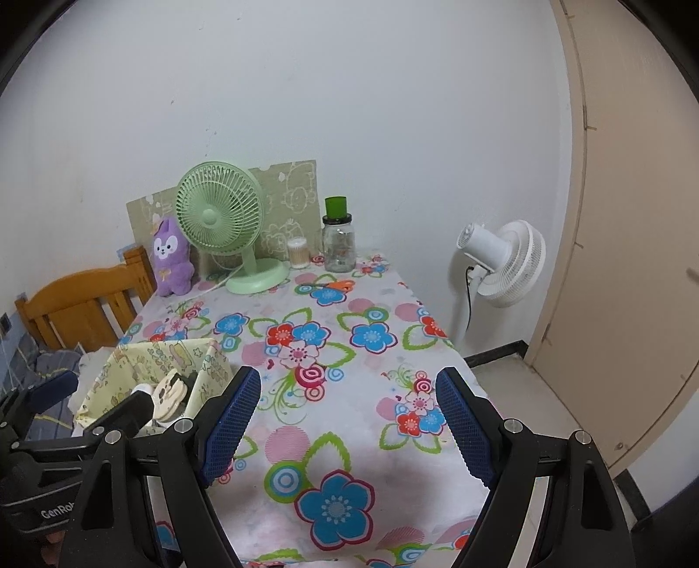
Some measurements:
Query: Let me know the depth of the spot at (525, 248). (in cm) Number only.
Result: 62.6
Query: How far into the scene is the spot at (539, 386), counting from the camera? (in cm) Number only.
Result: 110.3
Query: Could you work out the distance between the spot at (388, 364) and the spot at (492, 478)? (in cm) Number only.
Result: 34.9
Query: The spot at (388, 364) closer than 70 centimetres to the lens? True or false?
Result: true
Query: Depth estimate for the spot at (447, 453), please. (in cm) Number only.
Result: 26.5
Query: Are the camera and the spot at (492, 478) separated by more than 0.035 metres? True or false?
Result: true
